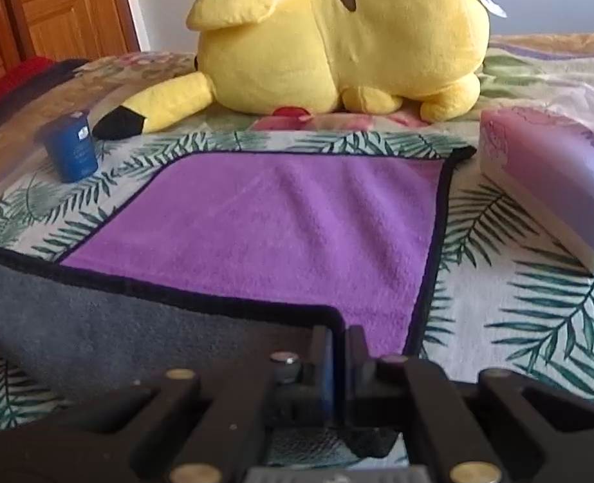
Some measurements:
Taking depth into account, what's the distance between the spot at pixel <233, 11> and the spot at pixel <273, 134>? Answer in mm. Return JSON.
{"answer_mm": 163}
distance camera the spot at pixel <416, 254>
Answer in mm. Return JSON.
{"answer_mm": 291}
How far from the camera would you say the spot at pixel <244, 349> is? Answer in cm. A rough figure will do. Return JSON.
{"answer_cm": 16}
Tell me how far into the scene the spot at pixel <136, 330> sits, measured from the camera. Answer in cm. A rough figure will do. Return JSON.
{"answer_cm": 18}
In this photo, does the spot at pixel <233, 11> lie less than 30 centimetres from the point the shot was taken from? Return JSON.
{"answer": false}
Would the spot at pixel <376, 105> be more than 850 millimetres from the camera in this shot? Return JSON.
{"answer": false}
